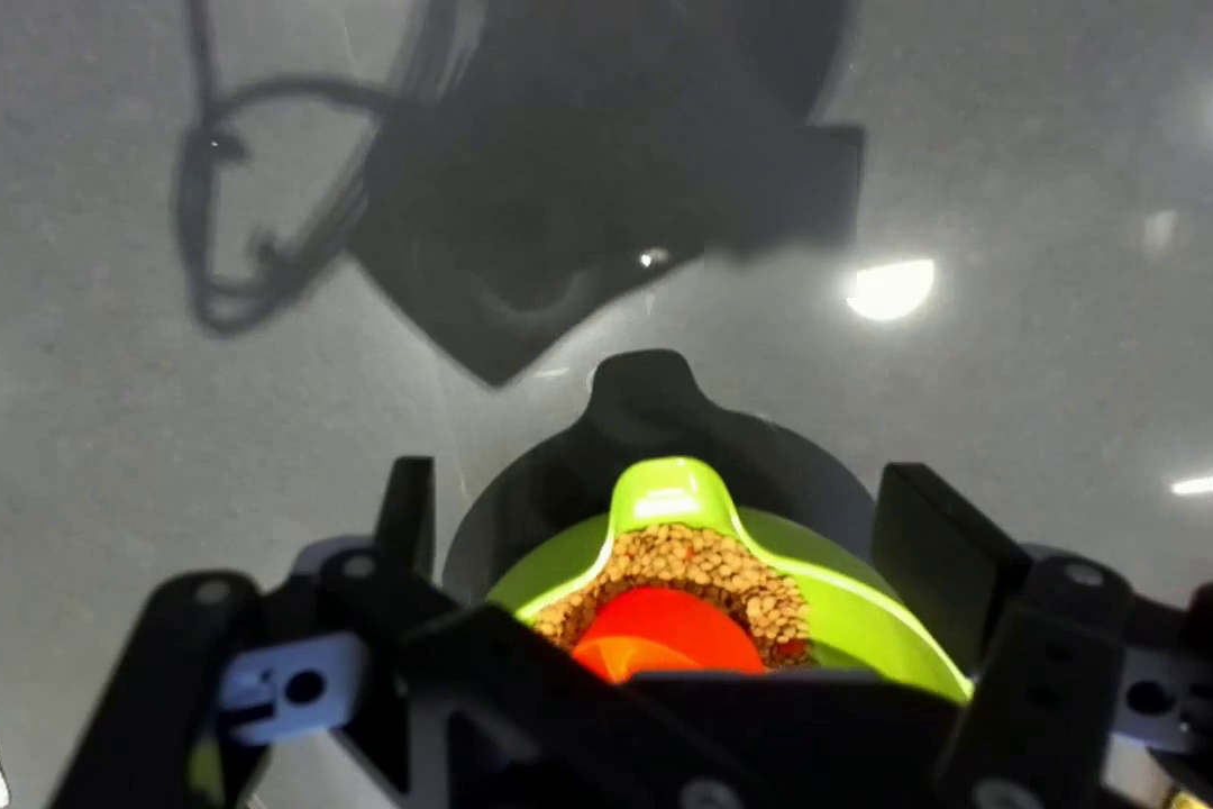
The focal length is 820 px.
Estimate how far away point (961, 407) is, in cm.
31.9
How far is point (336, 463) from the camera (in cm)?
33.9
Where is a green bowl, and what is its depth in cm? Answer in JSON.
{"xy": [849, 619], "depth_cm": 31.6}
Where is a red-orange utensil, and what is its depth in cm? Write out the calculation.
Position in the image: (681, 621)
Opposite edges: (579, 638), (741, 626)
Size in pixels = √((741 - 579)² + (638 - 626)²) = 162 px
Actual size ≈ 6.2 cm
Distance from the camera = focal length · actual size / size in pixels = 820 · 6.2 / 162 = 31.4 cm
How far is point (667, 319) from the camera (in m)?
0.313
